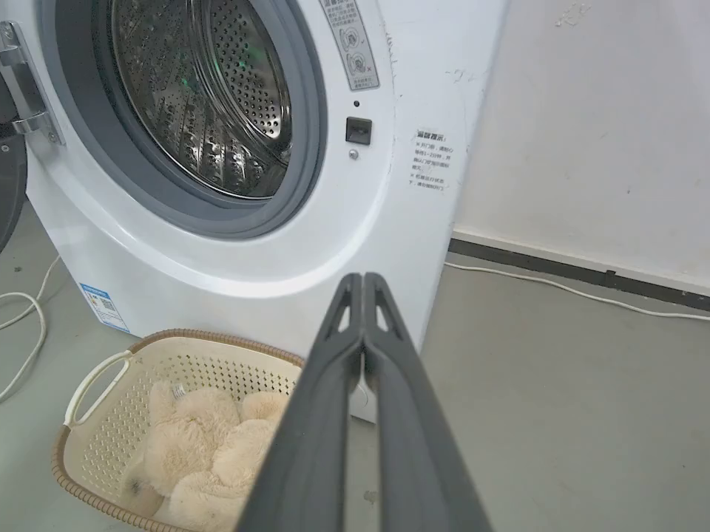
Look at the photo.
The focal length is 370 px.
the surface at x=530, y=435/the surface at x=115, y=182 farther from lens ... surface at x=530, y=435
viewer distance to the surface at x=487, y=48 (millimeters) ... 232
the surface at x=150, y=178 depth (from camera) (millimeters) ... 478
